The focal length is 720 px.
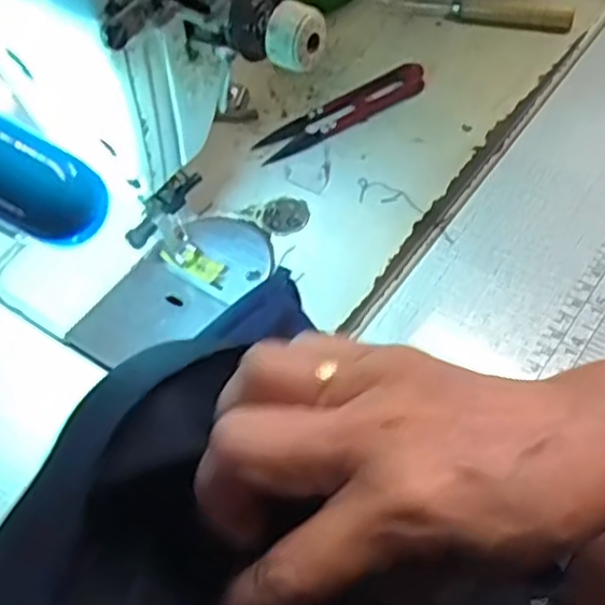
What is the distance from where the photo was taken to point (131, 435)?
196 millimetres

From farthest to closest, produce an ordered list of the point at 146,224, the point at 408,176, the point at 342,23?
the point at 342,23, the point at 408,176, the point at 146,224

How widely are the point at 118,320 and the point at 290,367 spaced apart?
6.78 inches

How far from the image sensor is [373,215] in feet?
1.190

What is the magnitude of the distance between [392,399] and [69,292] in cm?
21.5

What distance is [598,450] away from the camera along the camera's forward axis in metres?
0.200

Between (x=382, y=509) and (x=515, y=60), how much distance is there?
1.059ft

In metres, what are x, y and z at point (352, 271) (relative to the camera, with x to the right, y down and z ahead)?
(0.024, -0.014, 0.342)

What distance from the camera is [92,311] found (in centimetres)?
35.3

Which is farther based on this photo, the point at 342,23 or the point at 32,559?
the point at 342,23

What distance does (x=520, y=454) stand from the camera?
7.53 inches

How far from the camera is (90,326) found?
1.143 feet

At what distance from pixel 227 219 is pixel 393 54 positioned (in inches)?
5.73

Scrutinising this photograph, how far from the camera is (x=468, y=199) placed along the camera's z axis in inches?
14.12

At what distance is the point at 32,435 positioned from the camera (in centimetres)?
31.9

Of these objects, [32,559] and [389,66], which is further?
[389,66]

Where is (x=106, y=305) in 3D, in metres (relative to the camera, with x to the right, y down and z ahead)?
(-0.092, 0.002, 0.355)

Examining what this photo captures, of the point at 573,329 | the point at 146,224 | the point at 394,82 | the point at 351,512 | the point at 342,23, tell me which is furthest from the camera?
the point at 342,23

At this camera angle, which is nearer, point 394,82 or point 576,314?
point 576,314

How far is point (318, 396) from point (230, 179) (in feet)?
0.716

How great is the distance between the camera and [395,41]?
17.23 inches

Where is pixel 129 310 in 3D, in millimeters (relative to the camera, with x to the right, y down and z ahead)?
(-81, 5, 351)

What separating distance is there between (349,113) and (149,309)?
15.4 cm
